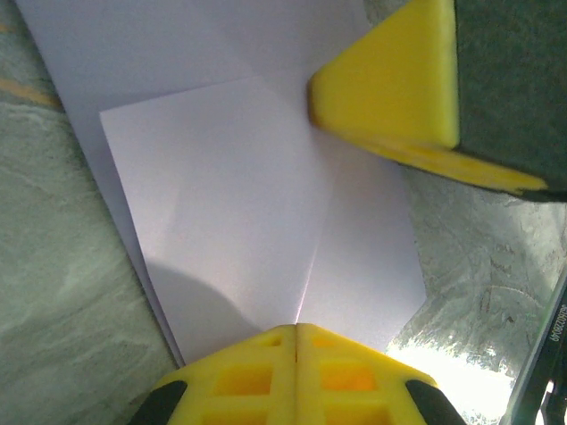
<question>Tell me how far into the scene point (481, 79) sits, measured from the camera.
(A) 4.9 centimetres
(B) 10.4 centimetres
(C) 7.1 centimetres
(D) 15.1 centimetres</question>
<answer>(C) 7.1 centimetres</answer>
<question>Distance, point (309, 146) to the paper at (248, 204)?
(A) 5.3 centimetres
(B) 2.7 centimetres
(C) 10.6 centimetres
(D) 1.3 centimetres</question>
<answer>(B) 2.7 centimetres</answer>
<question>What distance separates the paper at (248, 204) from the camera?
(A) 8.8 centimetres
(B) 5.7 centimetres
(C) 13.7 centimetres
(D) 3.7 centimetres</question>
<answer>(A) 8.8 centimetres</answer>
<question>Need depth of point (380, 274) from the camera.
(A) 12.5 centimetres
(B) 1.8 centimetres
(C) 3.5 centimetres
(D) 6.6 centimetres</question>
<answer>(A) 12.5 centimetres</answer>
